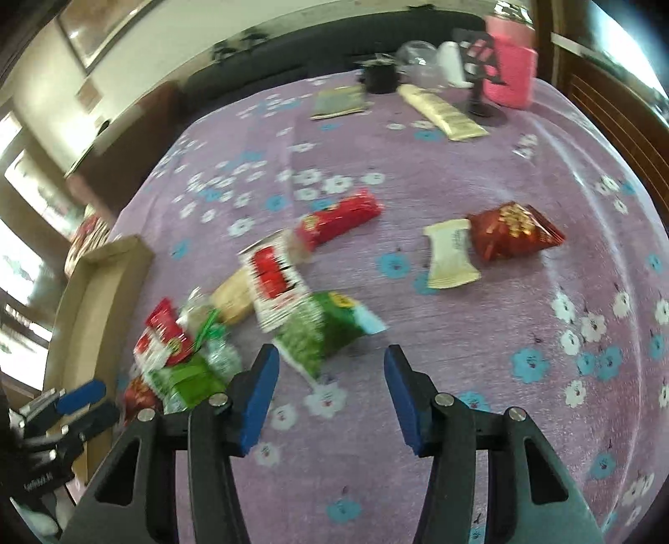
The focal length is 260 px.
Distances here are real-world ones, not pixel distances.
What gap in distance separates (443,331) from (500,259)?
0.069 metres

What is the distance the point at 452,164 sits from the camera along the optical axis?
0.205 meters

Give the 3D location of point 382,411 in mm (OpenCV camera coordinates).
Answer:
(30, 74, 133)

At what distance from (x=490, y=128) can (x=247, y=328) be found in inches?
13.26

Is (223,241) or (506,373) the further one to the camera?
(223,241)

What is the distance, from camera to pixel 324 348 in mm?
138

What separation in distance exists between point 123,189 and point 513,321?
153.4 centimetres

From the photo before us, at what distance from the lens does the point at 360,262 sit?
0.604 ft

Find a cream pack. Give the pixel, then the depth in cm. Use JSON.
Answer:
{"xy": [450, 260], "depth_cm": 15.0}

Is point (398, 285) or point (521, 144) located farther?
point (521, 144)

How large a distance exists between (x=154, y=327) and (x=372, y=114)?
35.0cm

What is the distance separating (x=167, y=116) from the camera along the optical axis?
1.094 m

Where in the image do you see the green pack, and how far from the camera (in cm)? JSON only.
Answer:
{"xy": [322, 335], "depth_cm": 13.5}

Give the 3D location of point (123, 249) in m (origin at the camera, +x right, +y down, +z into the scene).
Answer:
(-0.277, -0.045, 0.259)

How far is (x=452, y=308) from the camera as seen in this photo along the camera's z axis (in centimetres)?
15.1

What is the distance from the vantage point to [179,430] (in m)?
0.059

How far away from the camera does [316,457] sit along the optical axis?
12.8cm

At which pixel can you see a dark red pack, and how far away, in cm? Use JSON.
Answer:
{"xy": [514, 234], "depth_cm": 13.2}

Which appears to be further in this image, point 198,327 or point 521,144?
point 521,144

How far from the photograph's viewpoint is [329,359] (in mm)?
157
